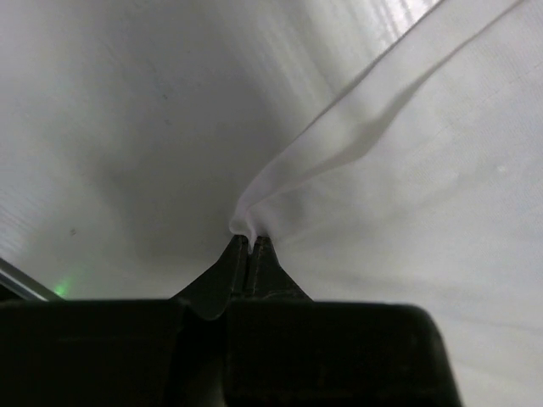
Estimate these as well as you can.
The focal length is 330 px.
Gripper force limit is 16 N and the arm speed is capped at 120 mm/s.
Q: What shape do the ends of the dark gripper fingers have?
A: Tapered to a point
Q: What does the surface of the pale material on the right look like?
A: It looks plain and soft, with a few gentle folds and creases.
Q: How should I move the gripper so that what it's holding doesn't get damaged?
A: Move it slowly and gently so the thin material isn't pulled hard or torn.
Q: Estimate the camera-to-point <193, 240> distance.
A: 14.9 centimeters
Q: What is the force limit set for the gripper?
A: The gripper force limit is 16 N.
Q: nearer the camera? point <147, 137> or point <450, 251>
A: point <147, 137>
